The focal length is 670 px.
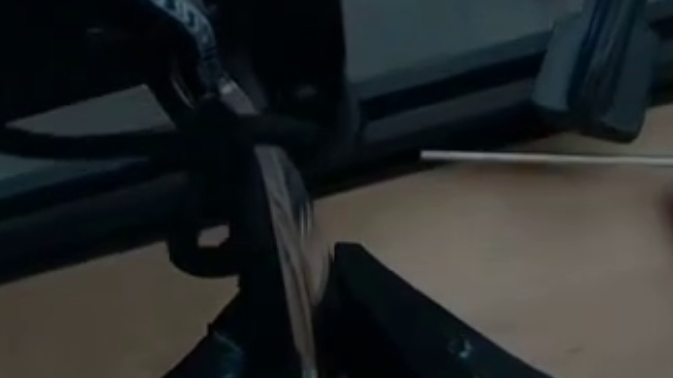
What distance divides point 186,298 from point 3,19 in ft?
0.269

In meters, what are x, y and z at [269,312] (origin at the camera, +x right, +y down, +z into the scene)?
(-0.008, 0.014, 0.078)

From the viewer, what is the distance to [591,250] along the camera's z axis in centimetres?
16.8

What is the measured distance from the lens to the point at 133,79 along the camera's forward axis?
145 millimetres

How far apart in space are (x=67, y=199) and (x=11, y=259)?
2.2 cm

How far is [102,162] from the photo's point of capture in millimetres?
172

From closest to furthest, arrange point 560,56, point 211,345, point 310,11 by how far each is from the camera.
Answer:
point 211,345 → point 310,11 → point 560,56

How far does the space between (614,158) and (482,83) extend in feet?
0.125

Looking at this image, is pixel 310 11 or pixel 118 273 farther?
pixel 118 273

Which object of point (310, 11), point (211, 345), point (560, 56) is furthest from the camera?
point (560, 56)

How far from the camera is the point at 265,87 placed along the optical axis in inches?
6.26

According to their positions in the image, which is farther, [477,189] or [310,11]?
[477,189]

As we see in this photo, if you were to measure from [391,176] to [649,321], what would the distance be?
0.067 meters

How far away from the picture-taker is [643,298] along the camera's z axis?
0.161 metres

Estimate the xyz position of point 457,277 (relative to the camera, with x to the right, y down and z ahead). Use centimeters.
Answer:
(2.8, 2.1, 16.8)

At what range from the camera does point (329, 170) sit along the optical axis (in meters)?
0.175

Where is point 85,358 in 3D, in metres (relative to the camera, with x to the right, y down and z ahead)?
(-0.063, 0.043, 0.165)

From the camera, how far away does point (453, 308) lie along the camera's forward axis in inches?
6.46

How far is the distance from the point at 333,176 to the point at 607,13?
0.251 ft

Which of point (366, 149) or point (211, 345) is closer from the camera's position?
point (211, 345)

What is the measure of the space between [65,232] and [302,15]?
0.083m

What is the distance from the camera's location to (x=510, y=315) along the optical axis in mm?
162

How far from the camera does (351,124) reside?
0.559 feet
